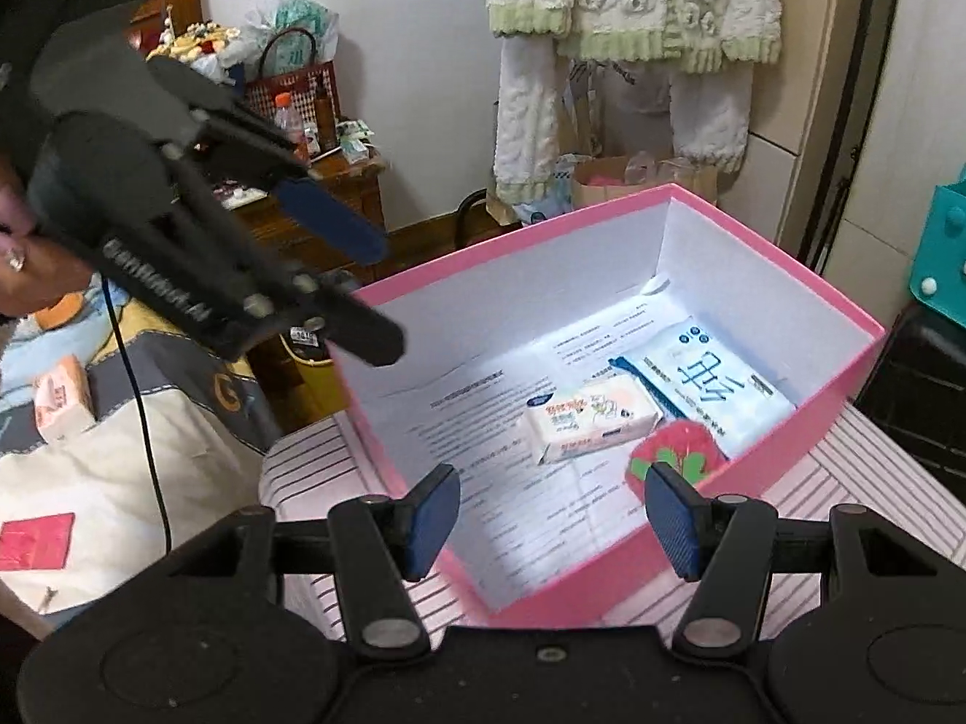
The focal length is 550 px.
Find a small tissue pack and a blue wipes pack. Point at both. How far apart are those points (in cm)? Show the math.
Small tissue pack: pixel (589, 419), depth ≈ 35.4 cm
Blue wipes pack: pixel (713, 390), depth ≈ 38.6 cm
Difference in the image plane ≈ 9.5 cm
Depth difference = 38.6 - 35.4 = 3.2 cm
Total distance = √(difference in the image plane² + depth difference²) = √(9.5² + 3.2²) = 10.0 cm
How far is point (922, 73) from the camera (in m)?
0.662
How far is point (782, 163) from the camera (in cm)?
110.2
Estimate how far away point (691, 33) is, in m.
0.847
